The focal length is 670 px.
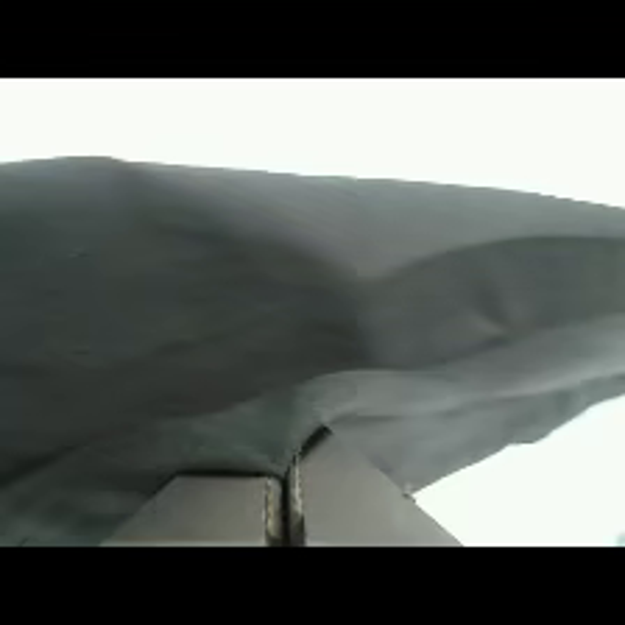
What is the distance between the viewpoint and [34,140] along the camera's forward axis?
172 millimetres
